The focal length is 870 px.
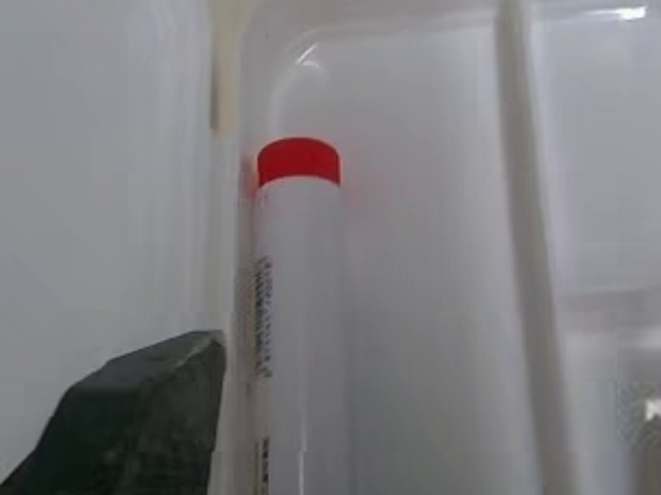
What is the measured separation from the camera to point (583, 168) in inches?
5.79

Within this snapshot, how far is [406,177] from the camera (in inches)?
5.98

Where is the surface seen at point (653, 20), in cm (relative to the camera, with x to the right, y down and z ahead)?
(5.9, -4.2, 15.5)

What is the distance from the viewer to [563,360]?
136mm

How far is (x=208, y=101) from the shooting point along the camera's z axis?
16.2 centimetres

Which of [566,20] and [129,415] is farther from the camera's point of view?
[566,20]

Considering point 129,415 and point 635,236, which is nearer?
point 129,415

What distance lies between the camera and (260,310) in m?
0.14

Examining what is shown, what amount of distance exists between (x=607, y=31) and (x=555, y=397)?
0.07 metres

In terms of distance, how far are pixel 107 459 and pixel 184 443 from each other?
0.059ft

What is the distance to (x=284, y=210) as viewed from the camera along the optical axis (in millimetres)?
146

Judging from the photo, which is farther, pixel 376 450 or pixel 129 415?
pixel 376 450

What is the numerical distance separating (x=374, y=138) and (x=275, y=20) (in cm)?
3.2

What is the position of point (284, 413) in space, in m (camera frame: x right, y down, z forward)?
(-0.007, 0.026, 0.135)

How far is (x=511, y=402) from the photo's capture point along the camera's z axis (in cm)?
13.4

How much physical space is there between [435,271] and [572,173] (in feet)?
0.10

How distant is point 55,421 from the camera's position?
0.256 feet

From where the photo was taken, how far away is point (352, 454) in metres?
0.14

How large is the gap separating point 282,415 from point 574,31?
8.7 centimetres

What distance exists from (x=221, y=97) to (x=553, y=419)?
0.08 meters

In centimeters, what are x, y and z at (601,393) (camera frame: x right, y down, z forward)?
(4.3, 2.3, 13.3)
